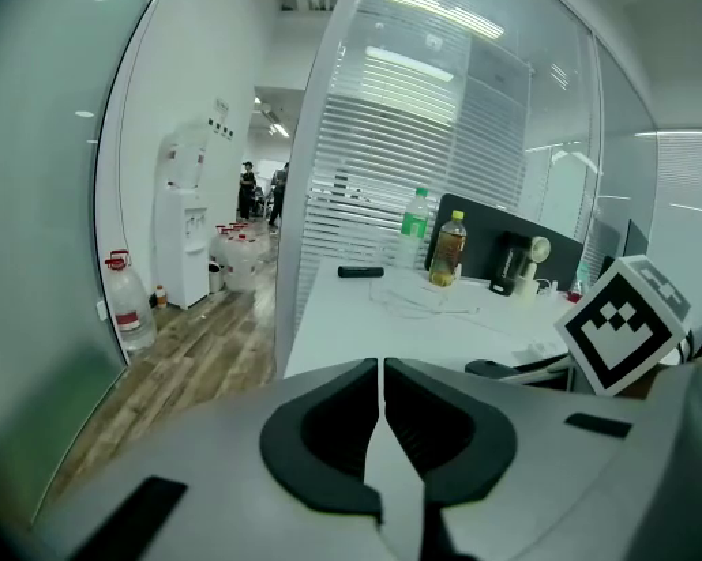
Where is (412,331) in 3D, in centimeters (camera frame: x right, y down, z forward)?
(9.2, 7.9, 30.3)

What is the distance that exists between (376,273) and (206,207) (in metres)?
1.53

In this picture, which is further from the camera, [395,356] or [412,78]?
[412,78]

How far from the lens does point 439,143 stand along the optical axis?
508 mm

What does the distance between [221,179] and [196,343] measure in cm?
159.0

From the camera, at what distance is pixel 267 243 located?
3004mm

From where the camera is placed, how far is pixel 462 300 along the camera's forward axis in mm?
449

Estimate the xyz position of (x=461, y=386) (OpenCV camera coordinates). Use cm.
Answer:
(4.3, 4.3, 7.1)

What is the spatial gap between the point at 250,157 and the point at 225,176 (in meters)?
1.51

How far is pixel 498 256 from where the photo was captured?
21.54 inches

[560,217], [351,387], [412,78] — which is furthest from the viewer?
[560,217]

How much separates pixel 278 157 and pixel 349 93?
3184 millimetres

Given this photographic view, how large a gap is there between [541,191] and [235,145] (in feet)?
8.66

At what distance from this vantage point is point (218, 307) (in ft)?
5.09

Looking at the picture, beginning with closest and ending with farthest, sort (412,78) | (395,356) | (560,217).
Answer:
(395,356) < (412,78) < (560,217)

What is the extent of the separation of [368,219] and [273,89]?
2566mm

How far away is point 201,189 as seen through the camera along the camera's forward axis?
1519 mm

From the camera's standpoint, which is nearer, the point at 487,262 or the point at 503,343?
the point at 503,343

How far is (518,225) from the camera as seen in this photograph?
1.733 feet

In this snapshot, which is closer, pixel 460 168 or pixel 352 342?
pixel 352 342

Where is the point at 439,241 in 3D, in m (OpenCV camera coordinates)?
(0.231, -0.100, 0.499)

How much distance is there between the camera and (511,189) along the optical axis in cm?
56.0

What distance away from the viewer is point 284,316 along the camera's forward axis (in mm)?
633
